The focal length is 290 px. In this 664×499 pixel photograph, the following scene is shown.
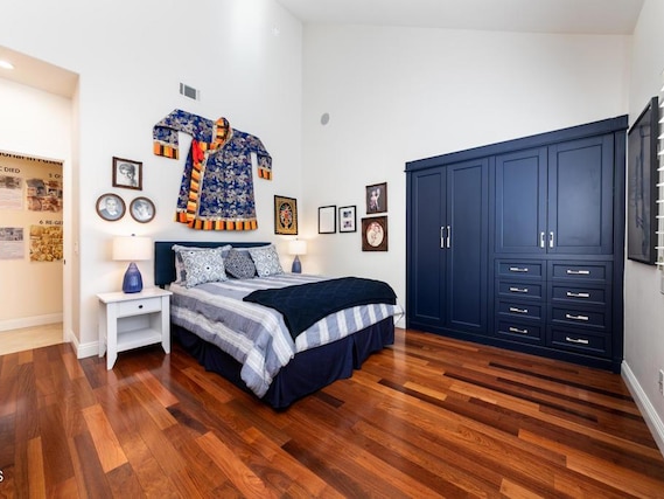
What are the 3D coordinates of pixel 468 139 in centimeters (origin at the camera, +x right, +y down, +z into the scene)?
(154, -124, 335)

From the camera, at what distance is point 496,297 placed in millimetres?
3154

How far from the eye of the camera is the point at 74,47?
108 inches

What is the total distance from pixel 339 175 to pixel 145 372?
136 inches

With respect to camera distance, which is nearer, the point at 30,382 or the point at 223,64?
the point at 30,382

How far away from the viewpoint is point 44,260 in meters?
3.83

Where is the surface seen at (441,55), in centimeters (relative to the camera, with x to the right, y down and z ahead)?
(129, -230, 350)

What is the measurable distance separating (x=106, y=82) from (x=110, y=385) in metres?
2.90

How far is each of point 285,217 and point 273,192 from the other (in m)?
0.45

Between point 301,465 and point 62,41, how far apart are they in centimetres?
400

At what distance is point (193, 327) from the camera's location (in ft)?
8.89

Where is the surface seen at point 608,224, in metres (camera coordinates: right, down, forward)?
(2.39, -0.21, 2.58)

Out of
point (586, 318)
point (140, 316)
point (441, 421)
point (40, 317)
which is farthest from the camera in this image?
point (40, 317)

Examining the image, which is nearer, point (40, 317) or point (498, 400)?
point (498, 400)

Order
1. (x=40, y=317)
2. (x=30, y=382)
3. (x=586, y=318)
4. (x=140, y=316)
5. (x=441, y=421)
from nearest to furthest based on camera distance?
(x=441, y=421) < (x=30, y=382) < (x=586, y=318) < (x=140, y=316) < (x=40, y=317)

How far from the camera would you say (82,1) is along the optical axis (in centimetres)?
275

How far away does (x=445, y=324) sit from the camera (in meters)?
3.50

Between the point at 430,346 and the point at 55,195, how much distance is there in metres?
5.15

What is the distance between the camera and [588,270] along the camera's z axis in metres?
2.68

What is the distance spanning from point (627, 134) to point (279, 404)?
3.45 meters

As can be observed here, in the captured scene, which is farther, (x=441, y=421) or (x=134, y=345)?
(x=134, y=345)

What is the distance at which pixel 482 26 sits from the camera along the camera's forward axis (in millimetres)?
3124

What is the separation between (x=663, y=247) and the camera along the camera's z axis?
1.59m
